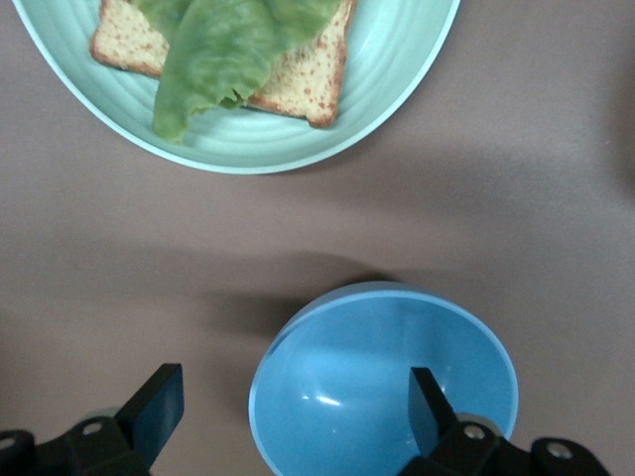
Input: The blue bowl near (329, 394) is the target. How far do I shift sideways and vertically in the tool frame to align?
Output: You'd move 16 mm right and 41 mm down.
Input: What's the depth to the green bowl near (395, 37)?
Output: 186 mm, roughly.
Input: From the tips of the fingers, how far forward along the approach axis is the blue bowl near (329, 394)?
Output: The blue bowl near (329, 394) is 76 mm ahead.
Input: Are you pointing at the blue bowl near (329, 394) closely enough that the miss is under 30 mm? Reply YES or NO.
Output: NO
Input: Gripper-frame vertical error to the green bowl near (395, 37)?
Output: A correction of 159 mm up.
